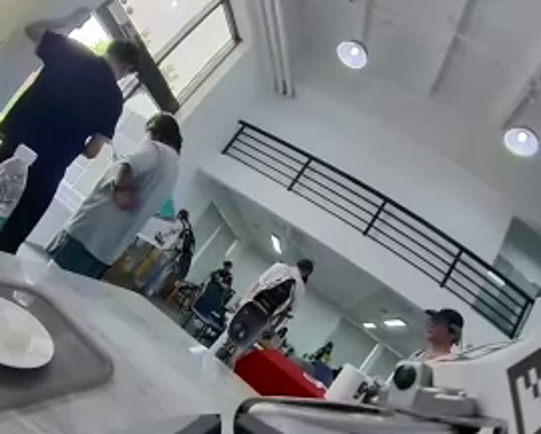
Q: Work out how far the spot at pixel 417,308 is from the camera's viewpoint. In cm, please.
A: 458.7 cm
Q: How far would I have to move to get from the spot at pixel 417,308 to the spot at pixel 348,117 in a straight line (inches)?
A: 145.6 in
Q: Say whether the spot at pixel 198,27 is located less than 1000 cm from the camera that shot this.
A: Yes
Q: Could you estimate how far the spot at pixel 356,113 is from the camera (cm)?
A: 591.2 cm
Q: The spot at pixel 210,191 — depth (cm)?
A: 625.9 cm
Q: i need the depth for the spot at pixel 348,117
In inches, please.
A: 232.1 in
